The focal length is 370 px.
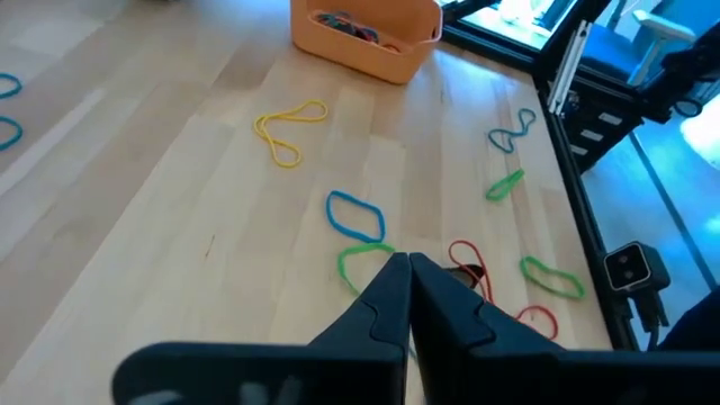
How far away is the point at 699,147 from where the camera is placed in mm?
2575

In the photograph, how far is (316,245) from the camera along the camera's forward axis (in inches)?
12.87

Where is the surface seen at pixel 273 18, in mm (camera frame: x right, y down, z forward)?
(-130, -273, 526)

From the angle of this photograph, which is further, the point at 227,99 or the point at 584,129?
the point at 584,129

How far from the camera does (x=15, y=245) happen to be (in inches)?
10.06

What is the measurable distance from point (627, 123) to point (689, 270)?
1.656 meters

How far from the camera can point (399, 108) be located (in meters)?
0.486

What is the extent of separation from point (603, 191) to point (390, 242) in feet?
6.919

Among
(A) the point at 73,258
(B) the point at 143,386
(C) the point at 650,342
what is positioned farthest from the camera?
(C) the point at 650,342

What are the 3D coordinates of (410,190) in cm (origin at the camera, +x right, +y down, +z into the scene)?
(5.1, -1.7, 40.1)

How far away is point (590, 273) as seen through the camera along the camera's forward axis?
1.341ft

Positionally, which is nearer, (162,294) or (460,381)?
(460,381)

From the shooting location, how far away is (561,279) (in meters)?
0.391

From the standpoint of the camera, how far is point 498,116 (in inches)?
21.62

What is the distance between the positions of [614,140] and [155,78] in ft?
2.653

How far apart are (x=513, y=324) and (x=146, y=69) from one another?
17.86 inches

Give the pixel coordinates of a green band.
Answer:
(366,261)

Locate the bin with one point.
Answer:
[366, 41]

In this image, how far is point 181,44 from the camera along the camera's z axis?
0.433 m
